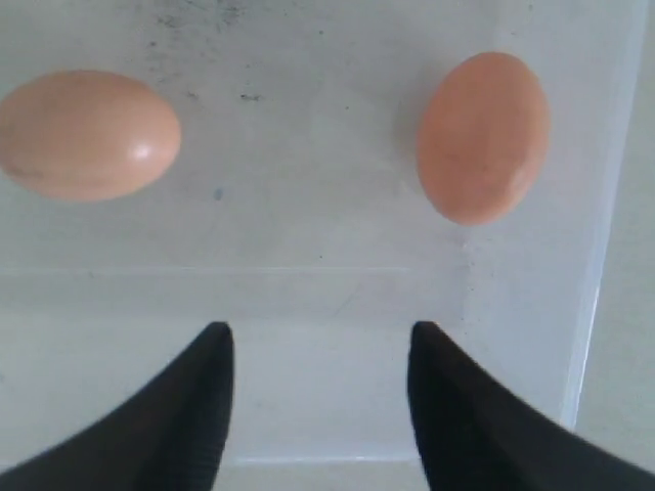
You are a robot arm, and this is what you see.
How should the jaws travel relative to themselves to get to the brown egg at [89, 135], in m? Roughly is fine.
0.07m left / 0.05m up / 0.04m forward

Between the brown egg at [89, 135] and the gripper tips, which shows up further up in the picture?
the brown egg at [89, 135]

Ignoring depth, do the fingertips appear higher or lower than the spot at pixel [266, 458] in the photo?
higher

